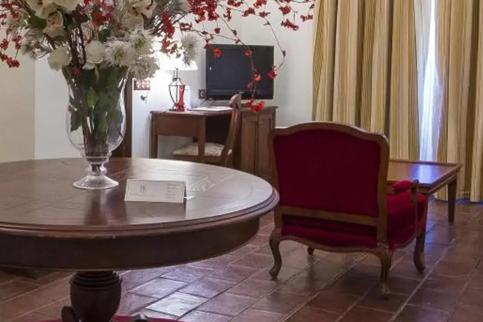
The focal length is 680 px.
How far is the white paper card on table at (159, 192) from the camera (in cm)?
198.6
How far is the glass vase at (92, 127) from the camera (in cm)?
215.0
